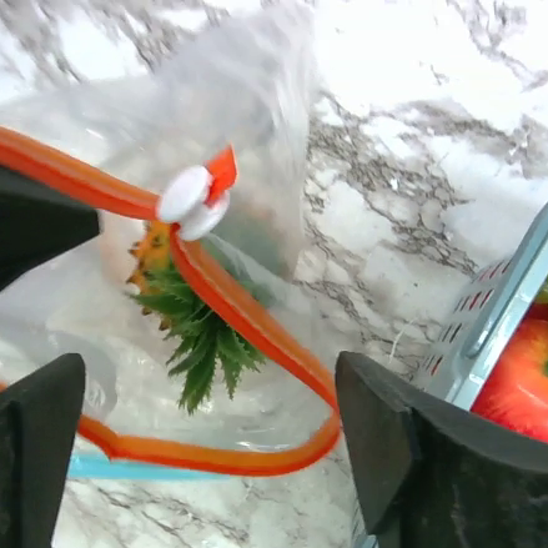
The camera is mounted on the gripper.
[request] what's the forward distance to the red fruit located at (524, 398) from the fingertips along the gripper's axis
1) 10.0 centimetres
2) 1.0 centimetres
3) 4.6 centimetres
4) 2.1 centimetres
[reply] 4
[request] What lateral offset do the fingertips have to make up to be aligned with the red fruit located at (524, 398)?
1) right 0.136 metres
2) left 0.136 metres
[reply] 1
